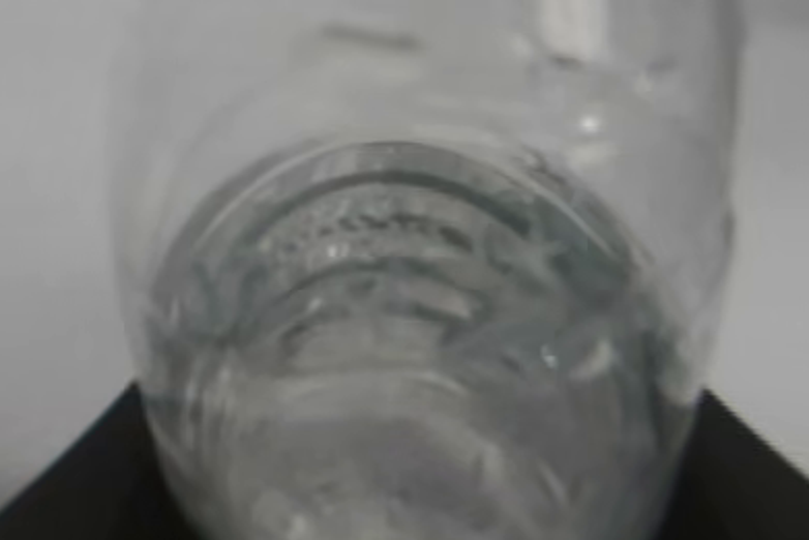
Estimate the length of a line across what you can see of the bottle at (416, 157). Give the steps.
Physical span ≈ 16.1 cm
Edge pixels: (114, 157), (729, 157)
Span in pixels = 729 - 114 = 615 px
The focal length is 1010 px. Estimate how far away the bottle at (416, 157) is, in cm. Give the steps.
Distance = focal length · physical span / span in pixels = 1010 · 16.1 / 615 = 26.4 cm
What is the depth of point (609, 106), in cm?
28.7
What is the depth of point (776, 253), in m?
0.24
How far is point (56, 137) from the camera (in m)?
0.26
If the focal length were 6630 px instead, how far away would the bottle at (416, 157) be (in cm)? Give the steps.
Distance = focal length · physical span / span in pixels = 6630 · 16.1 / 615 = 173.6 cm
